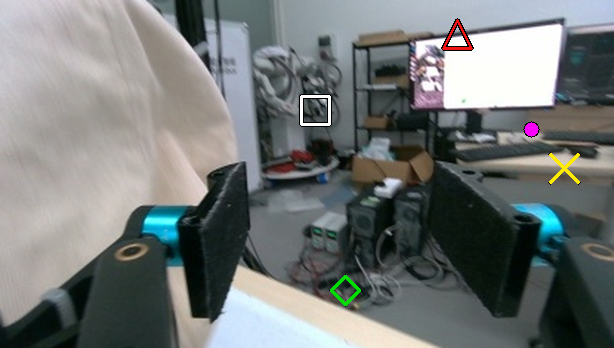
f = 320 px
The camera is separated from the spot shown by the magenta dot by 2.11 metres.
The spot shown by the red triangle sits 1.46 metres from the camera.
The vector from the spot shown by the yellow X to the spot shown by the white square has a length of 2.21 metres.
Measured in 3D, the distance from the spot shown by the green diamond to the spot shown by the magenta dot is 1.65 metres.
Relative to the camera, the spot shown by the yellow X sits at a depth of 1.16 metres.
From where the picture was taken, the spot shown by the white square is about 3.11 metres away.
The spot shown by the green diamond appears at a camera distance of 1.57 metres.
